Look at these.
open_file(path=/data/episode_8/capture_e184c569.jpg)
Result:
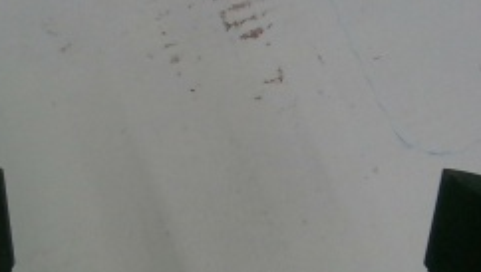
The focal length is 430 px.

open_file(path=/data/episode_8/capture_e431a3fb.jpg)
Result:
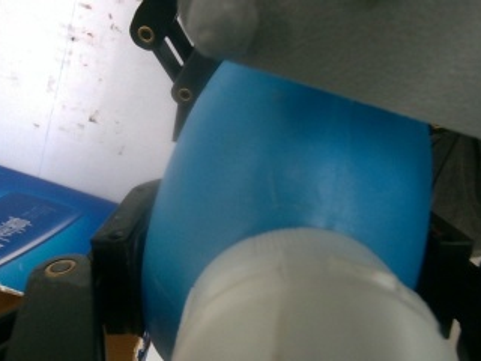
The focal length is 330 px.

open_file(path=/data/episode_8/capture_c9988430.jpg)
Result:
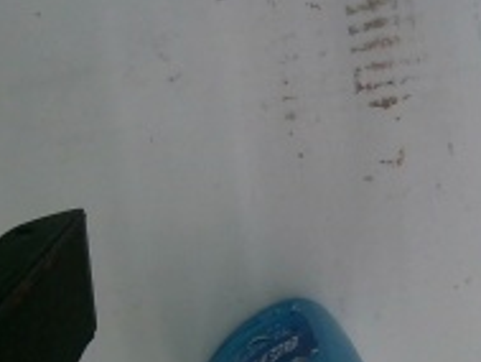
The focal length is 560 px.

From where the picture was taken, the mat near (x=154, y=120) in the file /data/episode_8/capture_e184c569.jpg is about 257 millimeters away.
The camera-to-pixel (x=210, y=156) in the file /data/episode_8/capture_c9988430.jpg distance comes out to 312 millimeters.
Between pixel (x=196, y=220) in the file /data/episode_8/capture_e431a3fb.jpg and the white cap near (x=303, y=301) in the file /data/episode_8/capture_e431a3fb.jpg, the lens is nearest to the white cap near (x=303, y=301) in the file /data/episode_8/capture_e431a3fb.jpg.
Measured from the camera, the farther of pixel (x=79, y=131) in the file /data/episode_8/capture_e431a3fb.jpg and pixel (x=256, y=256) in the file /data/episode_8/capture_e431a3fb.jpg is pixel (x=79, y=131) in the file /data/episode_8/capture_e431a3fb.jpg.
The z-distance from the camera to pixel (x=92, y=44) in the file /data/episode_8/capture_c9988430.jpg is 310 millimeters.
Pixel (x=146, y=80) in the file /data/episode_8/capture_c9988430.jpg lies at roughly 311 millimeters from the camera.
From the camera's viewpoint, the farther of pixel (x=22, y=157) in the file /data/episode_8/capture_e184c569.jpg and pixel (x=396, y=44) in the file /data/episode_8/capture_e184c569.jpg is pixel (x=396, y=44) in the file /data/episode_8/capture_e184c569.jpg.
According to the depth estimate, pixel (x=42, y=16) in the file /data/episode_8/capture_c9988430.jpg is 309 millimeters from the camera.
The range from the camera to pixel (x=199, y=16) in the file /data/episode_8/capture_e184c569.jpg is 282 millimeters.
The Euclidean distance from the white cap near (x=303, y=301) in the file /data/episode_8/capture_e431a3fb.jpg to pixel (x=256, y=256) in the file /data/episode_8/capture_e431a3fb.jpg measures 13 millimeters.
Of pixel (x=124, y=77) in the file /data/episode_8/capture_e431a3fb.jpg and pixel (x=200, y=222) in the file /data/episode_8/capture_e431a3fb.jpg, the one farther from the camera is pixel (x=124, y=77) in the file /data/episode_8/capture_e431a3fb.jpg.
